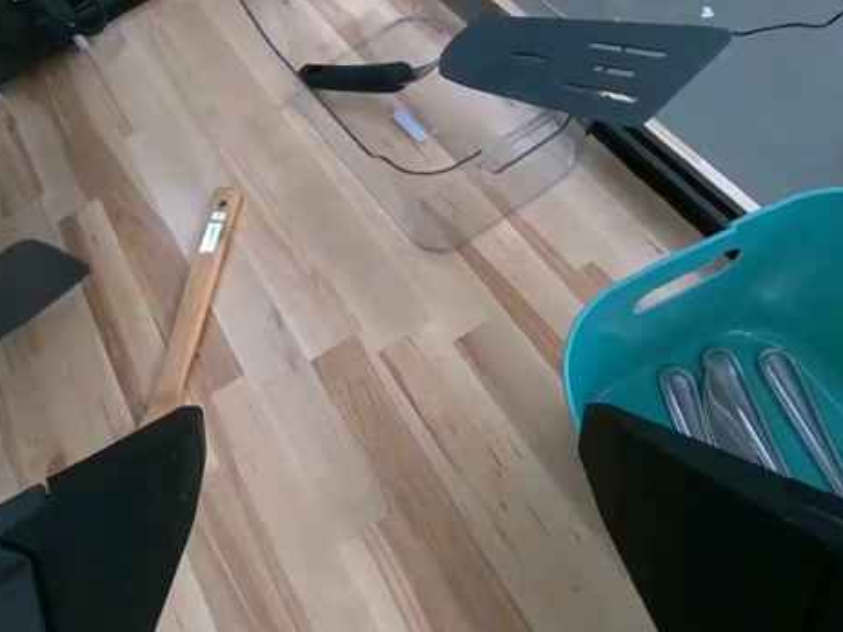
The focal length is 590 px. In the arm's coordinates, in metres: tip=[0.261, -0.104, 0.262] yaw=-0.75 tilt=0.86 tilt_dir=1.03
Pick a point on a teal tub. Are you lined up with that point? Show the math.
Teal tub: pixel (811, 295)
Where the gripper would land if it went straight down: (476, 561)
Error right in the picture ≈ 0.197 m
Error up in the picture ≈ 0.129 m
Picture right, in the arm's axes = (cos(yaw), sin(yaw)) = (cos(-0.75), sin(-0.75)) = (0.732, -0.682)
Picture up, in the arm's axes = (-sin(yaw), cos(yaw)) = (0.682, 0.732)
Move = error right × picture right + error up × picture up = 0.197 × (0.732, -0.682) + 0.129 × (0.682, 0.732) = (0.232, -0.040) m
Target = tip + move = (0.261, -0.104) + (0.232, -0.040) = (0.493, -0.144) m
Length of the move = √(0.232² + (-0.040)²) = 0.235 m
Lined up (within 0.02 m)? 0.235 ≥ 0.02, so no
